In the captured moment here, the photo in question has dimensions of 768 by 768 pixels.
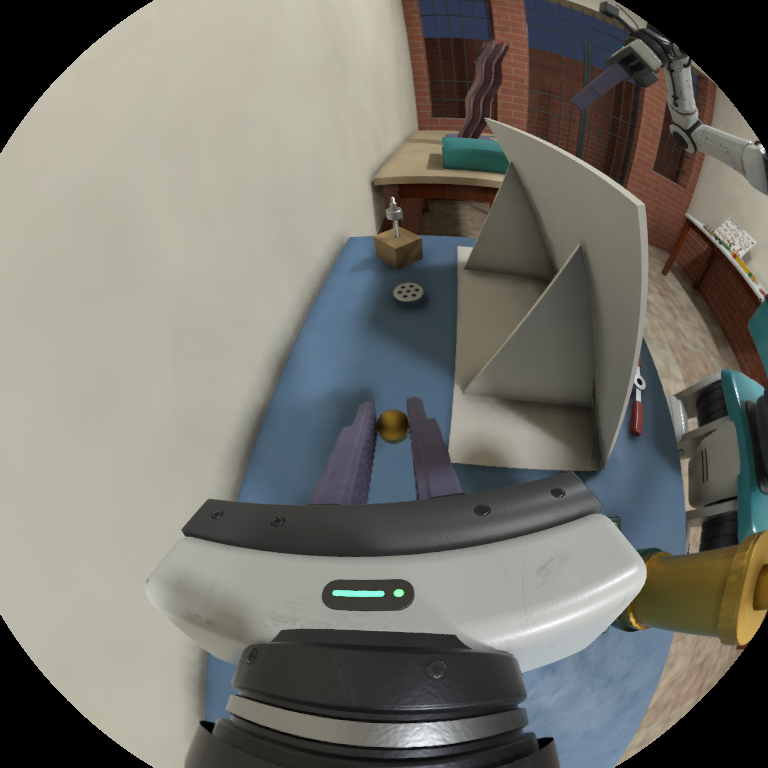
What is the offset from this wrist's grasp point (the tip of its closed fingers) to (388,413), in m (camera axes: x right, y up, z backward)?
(-0.003, 0.001, 0.003)

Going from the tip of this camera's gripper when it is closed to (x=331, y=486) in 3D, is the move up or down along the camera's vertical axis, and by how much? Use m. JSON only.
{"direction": "down", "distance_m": 0.018}

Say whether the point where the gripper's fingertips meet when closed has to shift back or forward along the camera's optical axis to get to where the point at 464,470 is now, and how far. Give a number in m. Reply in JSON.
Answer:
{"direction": "forward", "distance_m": 0.057}

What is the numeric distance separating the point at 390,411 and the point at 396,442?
0.024 metres

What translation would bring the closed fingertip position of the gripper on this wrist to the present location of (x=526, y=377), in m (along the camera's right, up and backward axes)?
(0.141, 0.030, -0.046)

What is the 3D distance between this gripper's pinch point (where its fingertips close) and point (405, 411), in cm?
10.4

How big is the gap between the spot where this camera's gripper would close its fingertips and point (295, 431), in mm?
158

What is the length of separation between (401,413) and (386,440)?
0.024 m

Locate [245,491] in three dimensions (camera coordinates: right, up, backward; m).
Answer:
(-0.166, -0.129, -0.276)

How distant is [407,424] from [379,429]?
2.1 centimetres

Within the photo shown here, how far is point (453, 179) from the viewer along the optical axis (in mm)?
613

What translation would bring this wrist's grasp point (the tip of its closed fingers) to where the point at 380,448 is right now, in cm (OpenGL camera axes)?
(-1.0, -4.7, -8.2)

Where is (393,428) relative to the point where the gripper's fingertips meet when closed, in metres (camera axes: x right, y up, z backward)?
(0.001, -0.009, 0.011)

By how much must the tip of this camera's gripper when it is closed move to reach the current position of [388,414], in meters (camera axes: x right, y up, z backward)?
(-0.003, 0.000, 0.004)

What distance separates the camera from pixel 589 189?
70 millimetres

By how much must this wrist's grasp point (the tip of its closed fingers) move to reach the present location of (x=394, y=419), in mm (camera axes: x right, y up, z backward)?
(2, -3, 8)

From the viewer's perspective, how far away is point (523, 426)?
27.5cm

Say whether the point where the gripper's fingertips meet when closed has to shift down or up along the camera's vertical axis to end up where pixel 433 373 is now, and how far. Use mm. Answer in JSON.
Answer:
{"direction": "up", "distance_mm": 36}

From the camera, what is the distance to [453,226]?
1.933 meters

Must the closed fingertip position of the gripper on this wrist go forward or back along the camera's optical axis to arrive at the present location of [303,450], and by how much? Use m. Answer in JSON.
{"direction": "forward", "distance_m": 0.091}
